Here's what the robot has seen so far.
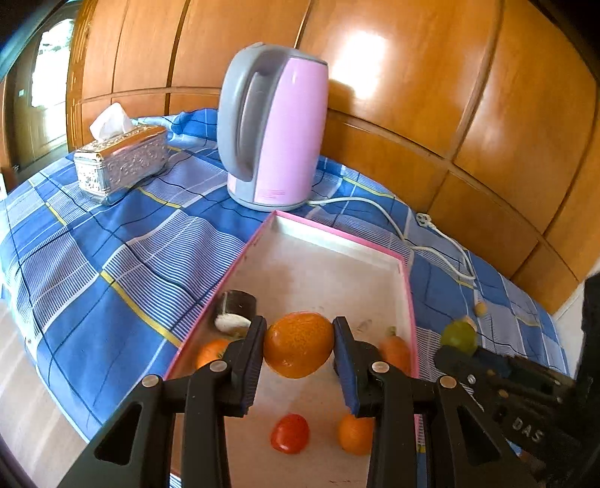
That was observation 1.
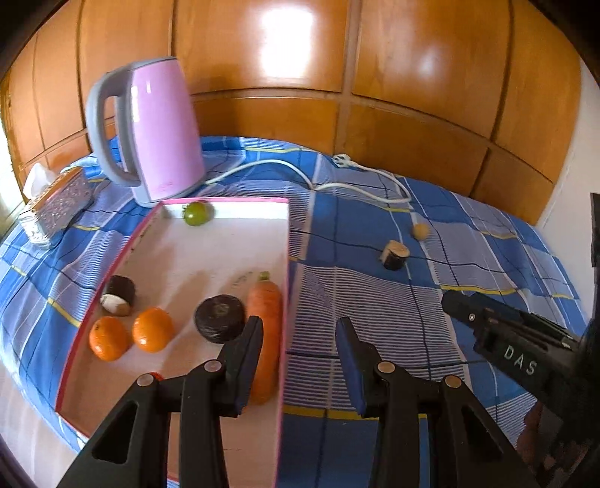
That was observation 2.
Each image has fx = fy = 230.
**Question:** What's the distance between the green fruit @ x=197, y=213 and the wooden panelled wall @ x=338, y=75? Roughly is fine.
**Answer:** 38 centimetres.

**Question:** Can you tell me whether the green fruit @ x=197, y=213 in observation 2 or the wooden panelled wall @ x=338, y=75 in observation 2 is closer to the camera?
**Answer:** The green fruit.

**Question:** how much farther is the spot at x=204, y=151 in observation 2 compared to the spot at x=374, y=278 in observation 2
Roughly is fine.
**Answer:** 20 centimetres.

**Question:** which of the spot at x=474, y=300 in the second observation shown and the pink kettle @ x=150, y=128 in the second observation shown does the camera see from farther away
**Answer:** The pink kettle @ x=150, y=128 in the second observation shown.

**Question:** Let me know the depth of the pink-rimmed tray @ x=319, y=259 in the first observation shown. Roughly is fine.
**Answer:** 29 centimetres.

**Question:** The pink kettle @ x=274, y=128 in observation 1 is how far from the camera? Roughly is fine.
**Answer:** 26 centimetres.

